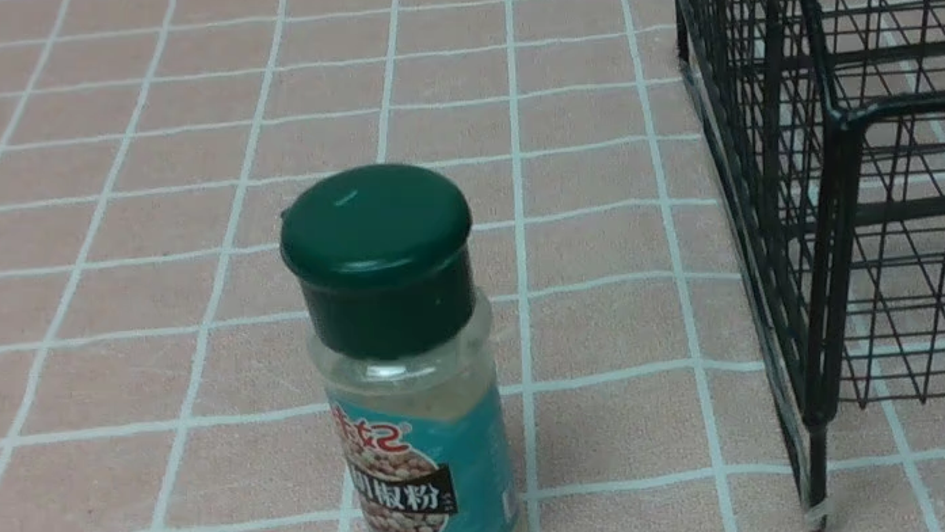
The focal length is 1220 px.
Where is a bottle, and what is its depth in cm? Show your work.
Position in the image: (412, 391)
Edge pixels: (330, 409), (493, 360)
Size in pixels = sqrt((493 - 330)^2 + (409 - 360)^2) = 170 px
Physical size: about 3.4 cm
Distance = focal length * physical size / size in pixels = 1220 * 3.4 / 170 = 24.4 cm
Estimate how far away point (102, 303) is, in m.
0.38
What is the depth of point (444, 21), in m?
0.50
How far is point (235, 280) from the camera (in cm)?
38.1
